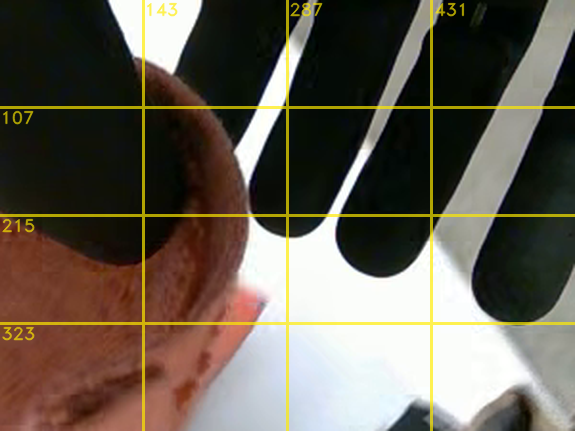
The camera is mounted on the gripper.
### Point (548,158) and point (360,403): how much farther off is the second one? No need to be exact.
It's 12 in deeper.

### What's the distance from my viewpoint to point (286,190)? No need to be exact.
Somewhere near 5 in.

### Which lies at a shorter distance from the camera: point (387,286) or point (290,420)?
point (290,420)

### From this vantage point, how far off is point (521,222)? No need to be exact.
Point (521,222) sits about 5 in away.

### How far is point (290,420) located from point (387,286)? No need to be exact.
7 in or so.

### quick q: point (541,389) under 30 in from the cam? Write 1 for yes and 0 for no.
1

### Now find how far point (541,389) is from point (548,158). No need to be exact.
Just about 22 in.

